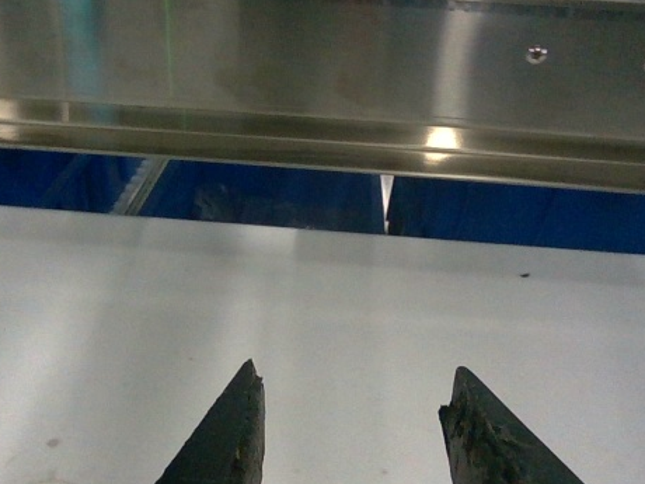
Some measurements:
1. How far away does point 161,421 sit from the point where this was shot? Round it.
30 centimeters
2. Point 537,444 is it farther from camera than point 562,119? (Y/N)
N
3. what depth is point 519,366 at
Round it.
33 centimeters
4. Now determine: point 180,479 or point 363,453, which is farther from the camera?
point 363,453
